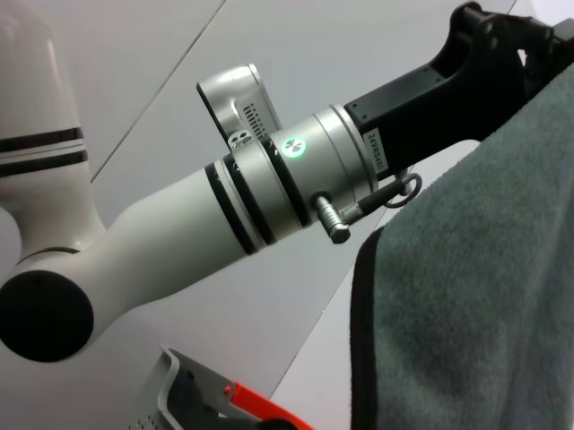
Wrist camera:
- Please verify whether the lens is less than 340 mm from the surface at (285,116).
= No
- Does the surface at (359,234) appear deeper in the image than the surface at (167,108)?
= Yes
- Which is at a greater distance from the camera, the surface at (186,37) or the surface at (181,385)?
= surface at (186,37)
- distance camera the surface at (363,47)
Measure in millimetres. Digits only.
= 827
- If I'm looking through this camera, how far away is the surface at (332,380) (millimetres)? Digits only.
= 776
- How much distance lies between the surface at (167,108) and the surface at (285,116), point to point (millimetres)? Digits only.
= 173
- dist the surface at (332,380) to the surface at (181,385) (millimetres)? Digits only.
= 333
